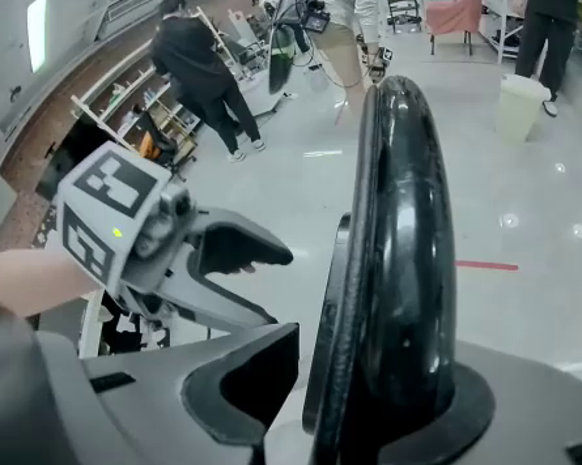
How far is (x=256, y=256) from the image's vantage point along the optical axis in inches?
7.87

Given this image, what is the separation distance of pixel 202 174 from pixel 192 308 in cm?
265.3

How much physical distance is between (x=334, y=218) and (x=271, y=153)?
3.445 feet

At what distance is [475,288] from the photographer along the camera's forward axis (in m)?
0.646

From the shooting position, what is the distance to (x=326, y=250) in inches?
44.49

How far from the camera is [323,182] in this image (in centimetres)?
136.7

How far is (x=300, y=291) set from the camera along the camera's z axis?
3.629 feet

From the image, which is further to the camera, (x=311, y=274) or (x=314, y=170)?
(x=314, y=170)

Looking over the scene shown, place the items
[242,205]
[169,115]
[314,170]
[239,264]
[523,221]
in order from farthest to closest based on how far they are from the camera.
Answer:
[169,115], [242,205], [314,170], [523,221], [239,264]

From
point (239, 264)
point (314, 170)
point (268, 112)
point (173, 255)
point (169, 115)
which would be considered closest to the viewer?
point (173, 255)

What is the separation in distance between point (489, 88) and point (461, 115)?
612mm

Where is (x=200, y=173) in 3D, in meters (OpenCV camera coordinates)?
(-1.168, -0.741, 2.481)

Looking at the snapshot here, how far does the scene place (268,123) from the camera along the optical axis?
2.195 meters

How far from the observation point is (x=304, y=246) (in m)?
1.218

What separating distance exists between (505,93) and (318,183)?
4.553 ft

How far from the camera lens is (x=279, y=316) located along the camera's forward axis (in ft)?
3.641

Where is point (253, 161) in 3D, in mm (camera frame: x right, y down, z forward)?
(-393, -703, 1956)

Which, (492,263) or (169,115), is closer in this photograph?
(492,263)

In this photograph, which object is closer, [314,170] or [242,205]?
[314,170]

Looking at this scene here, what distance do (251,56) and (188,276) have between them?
5.068 metres

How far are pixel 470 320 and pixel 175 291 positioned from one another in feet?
3.410

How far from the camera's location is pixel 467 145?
91.1 cm

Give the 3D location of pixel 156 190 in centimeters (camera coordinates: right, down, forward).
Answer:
(-10.6, -3.2, 14.6)
